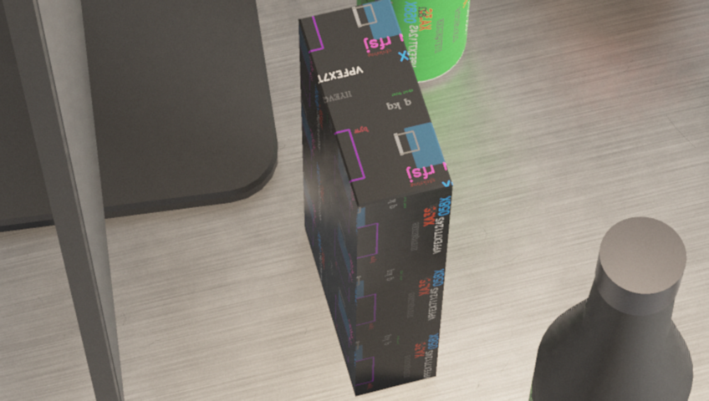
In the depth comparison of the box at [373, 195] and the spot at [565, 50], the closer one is the box at [373, 195].
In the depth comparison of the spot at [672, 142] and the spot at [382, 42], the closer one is the spot at [382, 42].
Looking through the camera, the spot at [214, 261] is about 103.3 cm away.
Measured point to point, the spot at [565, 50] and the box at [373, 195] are 26.8 cm apart.
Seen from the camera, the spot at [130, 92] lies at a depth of 106.5 cm.
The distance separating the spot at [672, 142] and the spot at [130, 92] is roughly 25.8 cm.
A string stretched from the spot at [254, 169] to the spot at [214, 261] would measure 4.8 cm.
